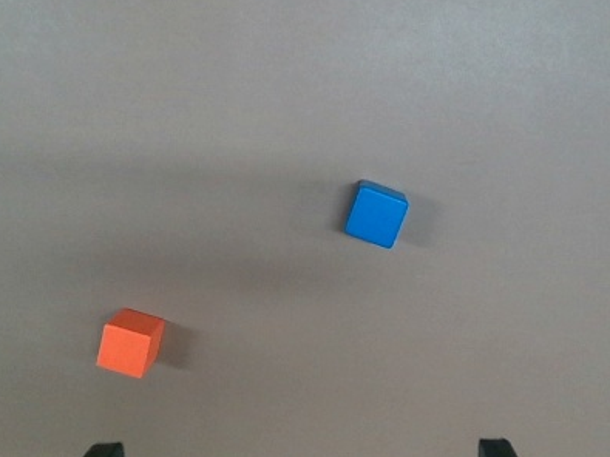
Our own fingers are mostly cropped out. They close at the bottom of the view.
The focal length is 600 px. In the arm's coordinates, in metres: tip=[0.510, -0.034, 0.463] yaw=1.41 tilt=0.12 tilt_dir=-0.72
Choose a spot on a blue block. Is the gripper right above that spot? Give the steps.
Blue block: pixel (377, 213)
Where the gripper would land: (354, 198)
Error right in the picture ~ 0.022 m
Error up in the picture ~ -0.015 m
Picture right, in the arm's axes = (cos(yaw), sin(yaw)) = (cos(1.41), sin(1.41)) = (0.160, 0.987)
Picture up, in the arm's axes = (-sin(yaw), cos(yaw)) = (-0.987, 0.160)
Move = error right * picture right + error up * picture up = 0.022 * (0.160, 0.987) + (-0.015) * (-0.987, 0.160) = (0.018, 0.019) m
Goal = tip + move = (0.510, -0.034) + (0.018, 0.019) = (0.528, -0.015) m
Length of the move = sqrt(0.018**2 + 0.019**2) = 0.026 m
Lined up (within 0.02 m)? 0.026 >= 0.02, so no
